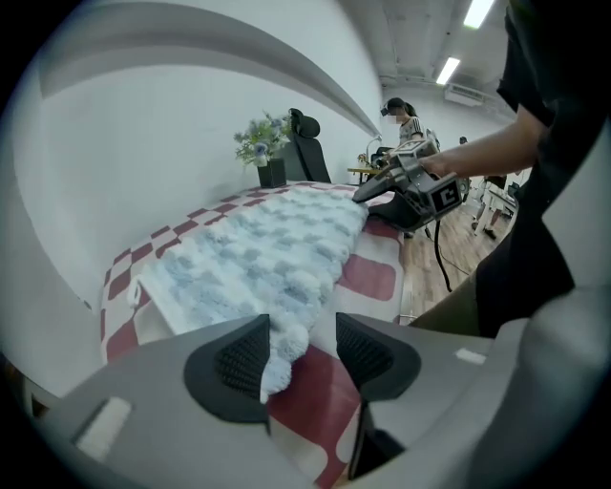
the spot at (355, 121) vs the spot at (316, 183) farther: The spot at (355, 121)
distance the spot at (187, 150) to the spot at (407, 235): 207 centimetres
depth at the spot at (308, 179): 75 centimetres
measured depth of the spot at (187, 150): 38 centimetres
